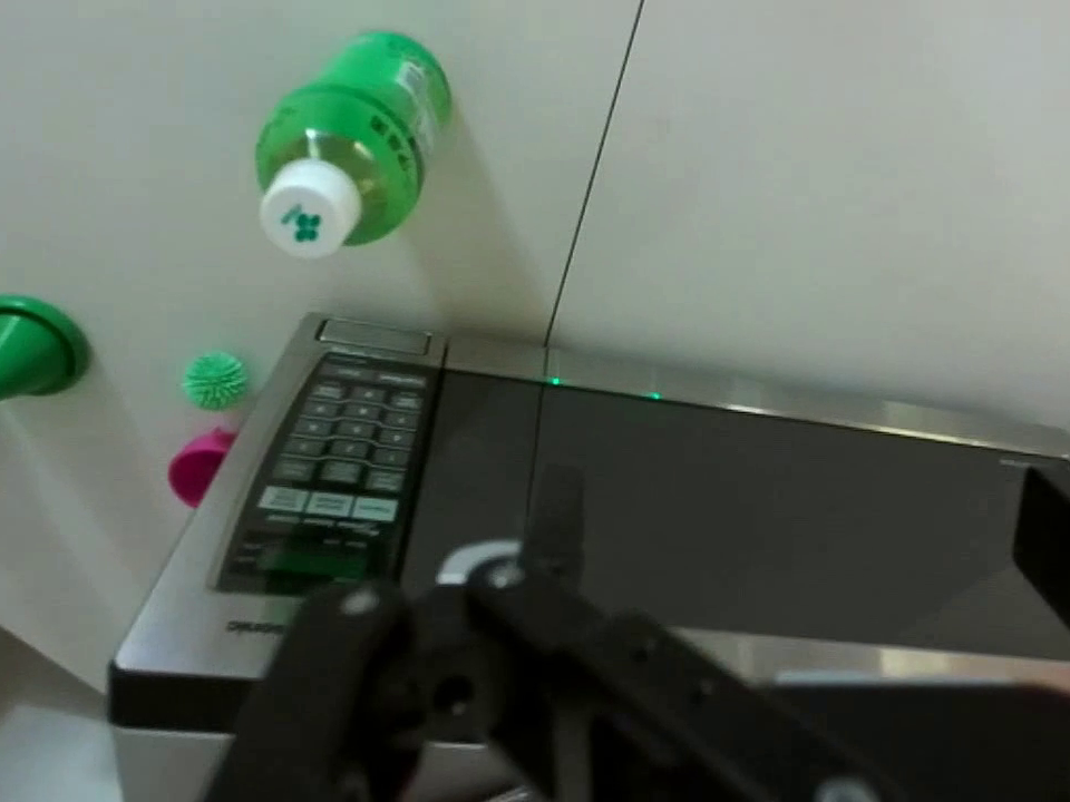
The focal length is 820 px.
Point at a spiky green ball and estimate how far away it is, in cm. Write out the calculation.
Location: (215, 382)
Opposite edges: (215, 352), (215, 411)
Span in the image = 411 - 352 = 59 px
Physical span ≈ 3.9 cm
Depth = focal length * physical span / span in the image = 820 * 3.9 / 59 = 54.2 cm
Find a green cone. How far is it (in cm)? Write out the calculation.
Location: (23, 351)
Opposite edges: (22, 296), (22, 395)
Span in the image = 395 - 296 = 99 px
Physical span ≈ 6.3 cm
Depth = focal length * physical span / span in the image = 820 * 6.3 / 99 = 52.2 cm
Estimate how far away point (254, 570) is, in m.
0.331
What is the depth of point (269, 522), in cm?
35.3
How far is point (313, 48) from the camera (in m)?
0.450
